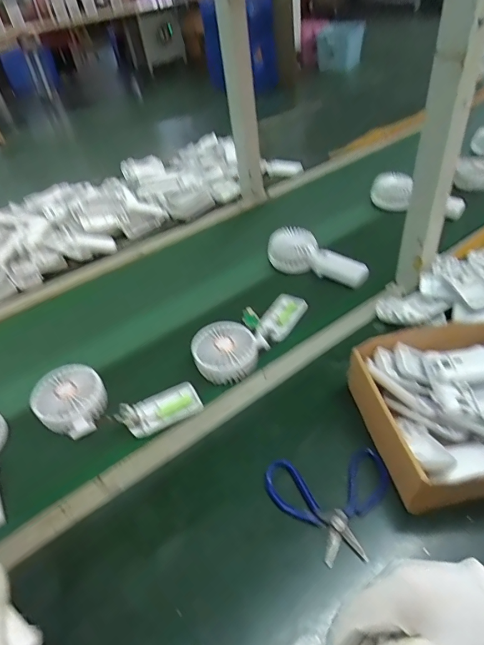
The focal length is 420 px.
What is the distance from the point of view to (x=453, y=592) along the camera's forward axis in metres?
0.277

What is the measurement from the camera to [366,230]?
103.5 centimetres

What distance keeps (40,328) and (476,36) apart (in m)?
0.688

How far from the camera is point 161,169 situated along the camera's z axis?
3.203ft

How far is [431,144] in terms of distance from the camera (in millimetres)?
530

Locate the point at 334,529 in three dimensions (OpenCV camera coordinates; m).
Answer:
(0.094, 0.210, 0.428)

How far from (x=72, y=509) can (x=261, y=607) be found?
0.231m

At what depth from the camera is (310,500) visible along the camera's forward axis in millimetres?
453

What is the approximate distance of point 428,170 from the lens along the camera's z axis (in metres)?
0.549

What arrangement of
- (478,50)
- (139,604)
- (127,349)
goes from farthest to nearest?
(127,349)
(478,50)
(139,604)

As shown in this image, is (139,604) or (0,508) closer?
(139,604)

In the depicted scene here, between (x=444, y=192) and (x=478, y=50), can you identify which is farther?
(x=444, y=192)

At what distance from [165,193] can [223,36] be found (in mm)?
330

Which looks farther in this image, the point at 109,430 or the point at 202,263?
the point at 202,263

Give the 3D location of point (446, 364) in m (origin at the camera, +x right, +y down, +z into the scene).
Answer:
(0.238, 0.049, 0.492)

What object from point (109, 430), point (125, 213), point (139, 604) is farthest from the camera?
point (125, 213)

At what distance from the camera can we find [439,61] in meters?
0.468

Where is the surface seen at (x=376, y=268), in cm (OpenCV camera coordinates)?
(34.4, -13.7, 108.6)

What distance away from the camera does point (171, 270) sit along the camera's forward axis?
0.752 metres

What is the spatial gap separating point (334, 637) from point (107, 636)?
221mm

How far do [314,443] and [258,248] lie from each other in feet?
1.326

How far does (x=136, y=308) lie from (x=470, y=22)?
586mm

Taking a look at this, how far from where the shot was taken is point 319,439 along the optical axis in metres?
0.505
